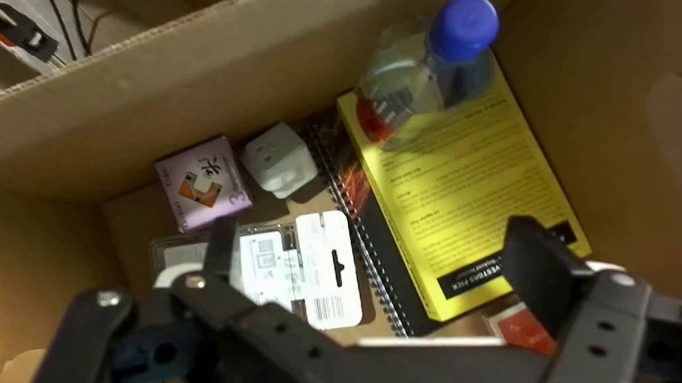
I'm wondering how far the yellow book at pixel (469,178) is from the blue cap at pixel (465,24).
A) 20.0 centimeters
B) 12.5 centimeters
A
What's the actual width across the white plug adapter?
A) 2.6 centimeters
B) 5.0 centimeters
B
